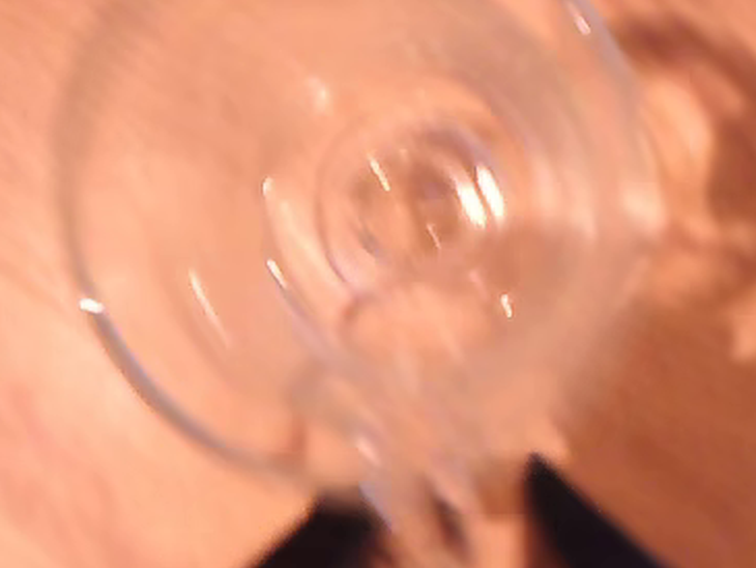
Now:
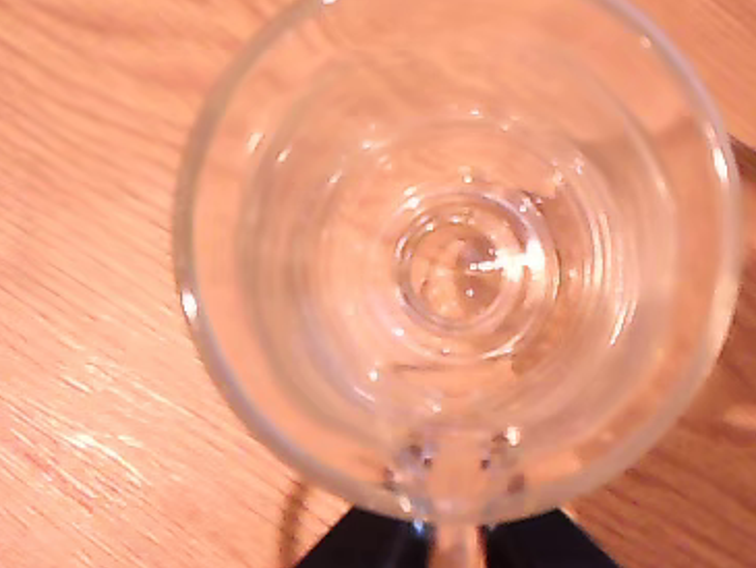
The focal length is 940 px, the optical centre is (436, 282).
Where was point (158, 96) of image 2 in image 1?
out of view
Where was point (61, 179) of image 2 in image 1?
out of view
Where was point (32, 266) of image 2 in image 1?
out of view
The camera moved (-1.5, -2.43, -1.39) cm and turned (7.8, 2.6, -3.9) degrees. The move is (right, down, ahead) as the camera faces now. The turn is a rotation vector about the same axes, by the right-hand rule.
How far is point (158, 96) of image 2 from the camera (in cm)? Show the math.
Match in image 1: out of view, so can't triangulate
Estimated depth ≈ 23.4 cm
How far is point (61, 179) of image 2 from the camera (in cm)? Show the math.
Match in image 1: out of view, so can't triangulate
Estimated depth ≈ 23.2 cm
